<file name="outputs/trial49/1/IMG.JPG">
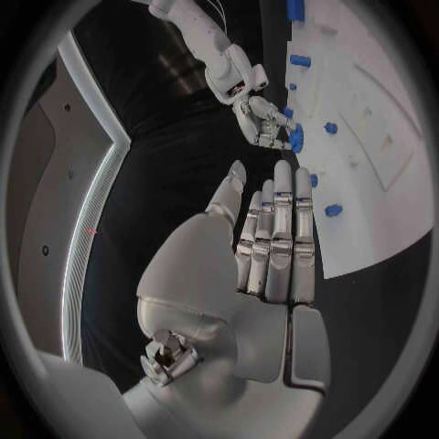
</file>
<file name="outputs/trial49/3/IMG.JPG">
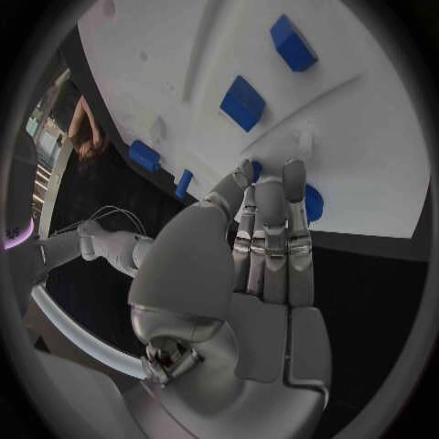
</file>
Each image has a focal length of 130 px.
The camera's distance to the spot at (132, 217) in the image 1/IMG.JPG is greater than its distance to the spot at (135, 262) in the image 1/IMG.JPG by 0.128 m.
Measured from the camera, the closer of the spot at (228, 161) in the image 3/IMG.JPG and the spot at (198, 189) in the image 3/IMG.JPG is the spot at (228, 161) in the image 3/IMG.JPG.
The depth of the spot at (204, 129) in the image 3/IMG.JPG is 0.113 m.
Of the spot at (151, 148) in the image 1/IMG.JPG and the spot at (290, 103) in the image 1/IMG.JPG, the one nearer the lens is the spot at (290, 103) in the image 1/IMG.JPG.
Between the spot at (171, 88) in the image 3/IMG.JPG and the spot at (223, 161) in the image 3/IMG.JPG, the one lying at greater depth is the spot at (223, 161) in the image 3/IMG.JPG.
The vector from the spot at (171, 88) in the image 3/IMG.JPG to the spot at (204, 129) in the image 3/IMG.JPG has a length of 0.046 m.
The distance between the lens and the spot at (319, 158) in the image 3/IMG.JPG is 0.079 m.
